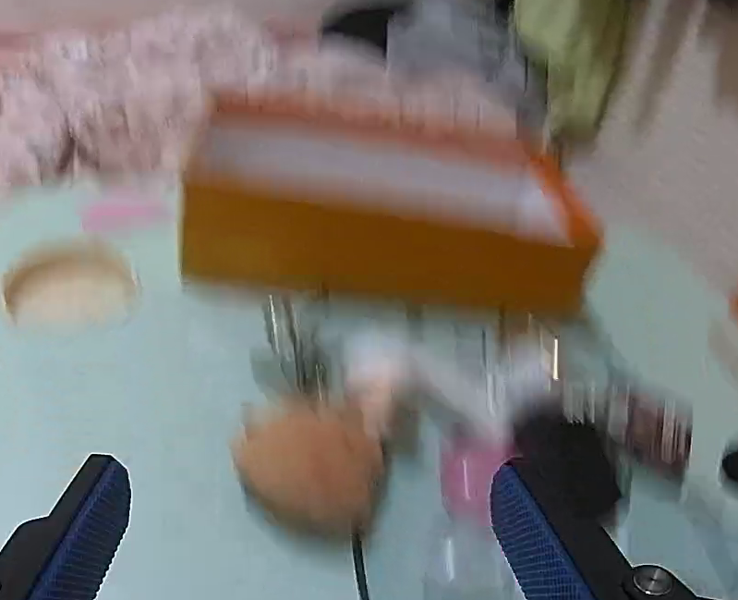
The image puts the plush ball at column 309, row 471 at a depth of 7.6 inches.
Point column 47, row 30 sits 48.9 inches from the camera.
The distance of point column 473, row 437 from the plush ball at column 309, row 471 is about 3.6 inches.
